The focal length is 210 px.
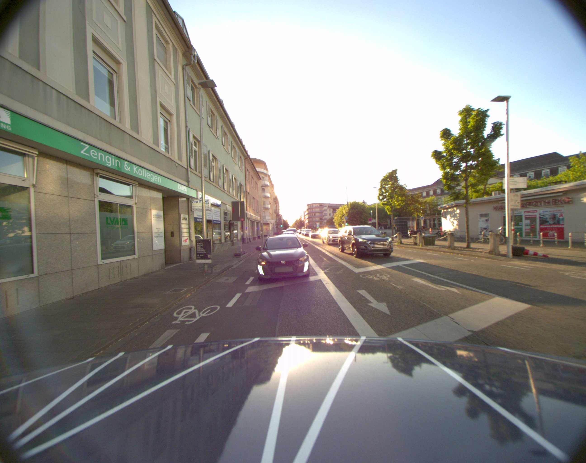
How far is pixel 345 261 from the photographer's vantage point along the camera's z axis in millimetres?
10308

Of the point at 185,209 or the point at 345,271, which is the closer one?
the point at 345,271

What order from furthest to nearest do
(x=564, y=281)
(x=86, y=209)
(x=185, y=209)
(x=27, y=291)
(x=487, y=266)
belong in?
(x=185, y=209), (x=487, y=266), (x=564, y=281), (x=86, y=209), (x=27, y=291)

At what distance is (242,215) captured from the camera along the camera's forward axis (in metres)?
12.9

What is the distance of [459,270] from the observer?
24.8ft

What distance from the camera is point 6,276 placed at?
3939 millimetres

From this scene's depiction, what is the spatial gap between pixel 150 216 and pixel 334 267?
24.8 feet

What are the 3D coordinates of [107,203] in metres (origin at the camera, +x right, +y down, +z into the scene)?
(-5.41, -0.88, 5.95)

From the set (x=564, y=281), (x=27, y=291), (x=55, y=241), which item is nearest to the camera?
(x=27, y=291)

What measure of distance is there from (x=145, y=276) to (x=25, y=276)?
132 inches

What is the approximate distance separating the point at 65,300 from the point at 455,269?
11576 mm

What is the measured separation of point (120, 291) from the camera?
5.88 metres

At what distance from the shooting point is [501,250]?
462 inches

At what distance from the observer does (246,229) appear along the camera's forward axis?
25.2 m

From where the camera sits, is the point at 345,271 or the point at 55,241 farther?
the point at 345,271

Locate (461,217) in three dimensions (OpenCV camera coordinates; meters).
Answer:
(18.11, -1.78, 22.32)

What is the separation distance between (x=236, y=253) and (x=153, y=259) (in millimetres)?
7203

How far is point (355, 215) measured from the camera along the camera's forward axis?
4348cm

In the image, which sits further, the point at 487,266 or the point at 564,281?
the point at 487,266

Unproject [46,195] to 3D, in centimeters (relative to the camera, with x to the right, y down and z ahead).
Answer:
(-537, -84, 446)

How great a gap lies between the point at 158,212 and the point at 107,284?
3.40 metres

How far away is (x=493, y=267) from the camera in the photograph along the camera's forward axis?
25.8ft

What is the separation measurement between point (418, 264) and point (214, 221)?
12.6m
